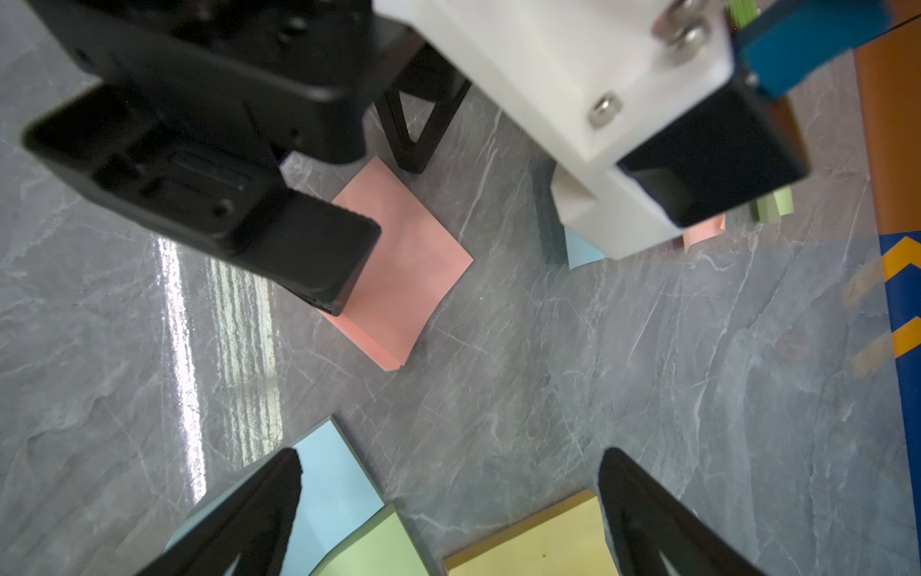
**Question:** Check: the pink page located at (417,262) lies to the left of the end effector?
A) No
B) Yes
**Answer:** B) Yes

**Question:** Is the green page located at (379,550) found on the right side of the jaws from the camera's view?
A) No
B) Yes
**Answer:** A) No

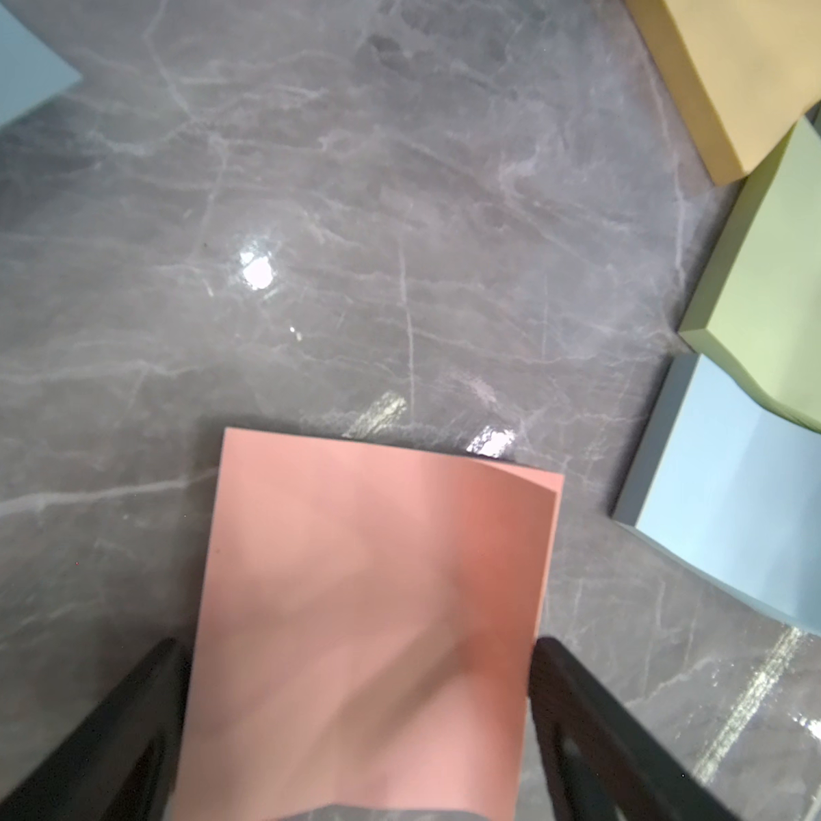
**Question:** Check: the blue page located at (783,511) lies to the left of the end effector?
A) No
B) Yes
**Answer:** A) No

